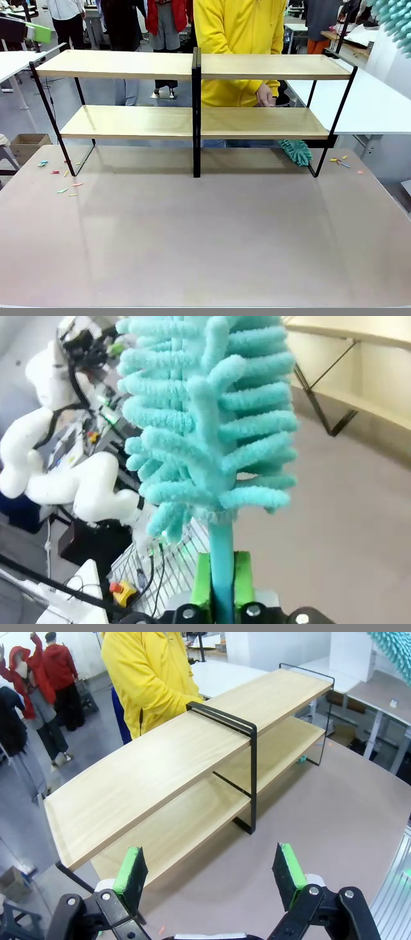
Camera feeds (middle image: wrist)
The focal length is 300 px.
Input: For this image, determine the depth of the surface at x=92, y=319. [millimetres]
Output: 4949 mm.
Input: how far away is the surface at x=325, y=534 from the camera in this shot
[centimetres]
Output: 57.6 cm.
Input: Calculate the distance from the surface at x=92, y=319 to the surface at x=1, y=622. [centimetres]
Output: 527.9 cm.
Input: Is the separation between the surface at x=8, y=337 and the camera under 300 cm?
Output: No.
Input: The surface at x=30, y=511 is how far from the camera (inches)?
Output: 98.1 in.
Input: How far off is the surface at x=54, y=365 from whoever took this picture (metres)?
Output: 0.660 m.
